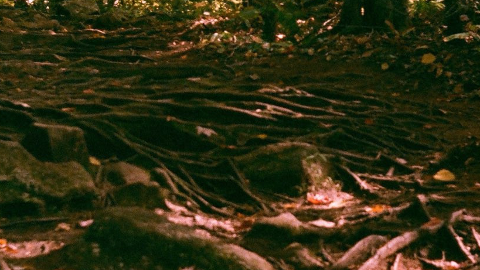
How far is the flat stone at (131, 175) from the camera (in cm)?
581.2
